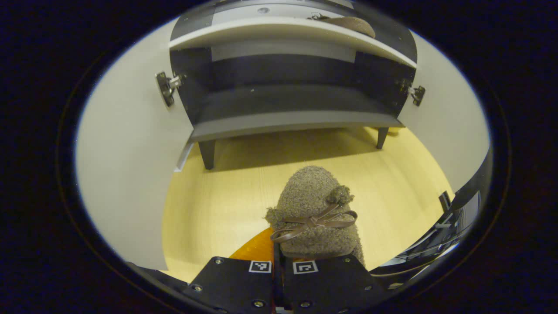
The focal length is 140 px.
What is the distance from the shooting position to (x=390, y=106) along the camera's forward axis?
28.1cm
